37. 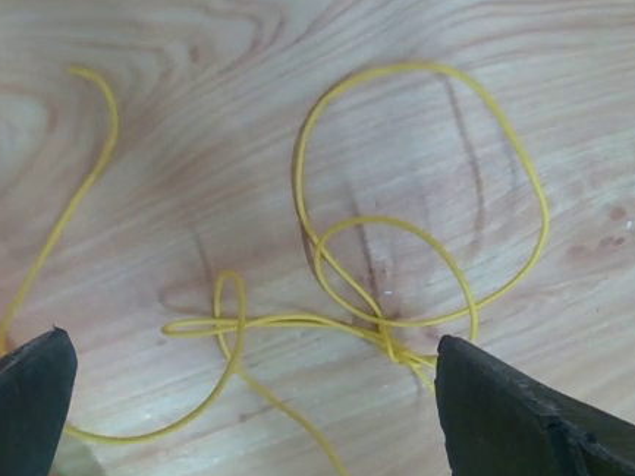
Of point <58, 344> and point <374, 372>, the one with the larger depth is point <374, 372>.
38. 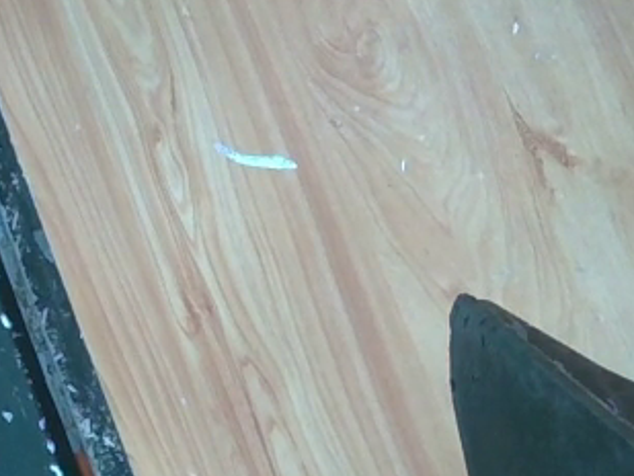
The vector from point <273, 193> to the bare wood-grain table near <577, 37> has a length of 11.2 centimetres.
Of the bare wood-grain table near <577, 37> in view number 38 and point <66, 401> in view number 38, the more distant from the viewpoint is point <66, 401> in view number 38.
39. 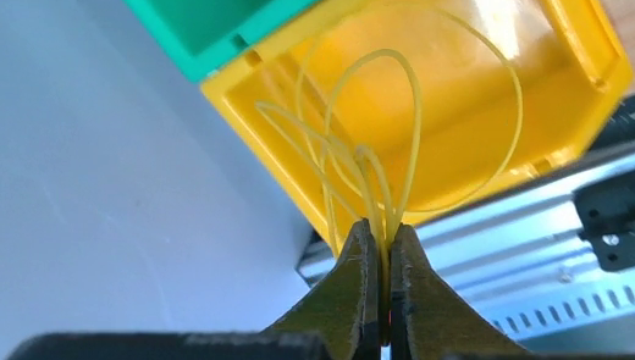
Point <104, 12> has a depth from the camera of 34.5 centimetres.
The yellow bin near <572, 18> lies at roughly 23.2 centimetres from the camera.
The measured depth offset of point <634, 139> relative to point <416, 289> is 21.9 centimetres.
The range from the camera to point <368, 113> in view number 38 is 29.4 centimetres.
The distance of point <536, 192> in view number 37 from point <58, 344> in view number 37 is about 16.7 centimetres.
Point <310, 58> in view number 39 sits 32.3 centimetres from the camera.
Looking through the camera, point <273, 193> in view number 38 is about 31.4 centimetres away.
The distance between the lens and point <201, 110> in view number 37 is 18.9 centimetres.
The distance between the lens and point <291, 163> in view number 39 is 28.3 centimetres.
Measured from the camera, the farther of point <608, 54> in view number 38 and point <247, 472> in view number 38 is point <247, 472> in view number 38.
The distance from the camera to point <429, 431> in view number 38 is 29.7 centimetres.
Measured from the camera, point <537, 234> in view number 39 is 34.9 centimetres away.
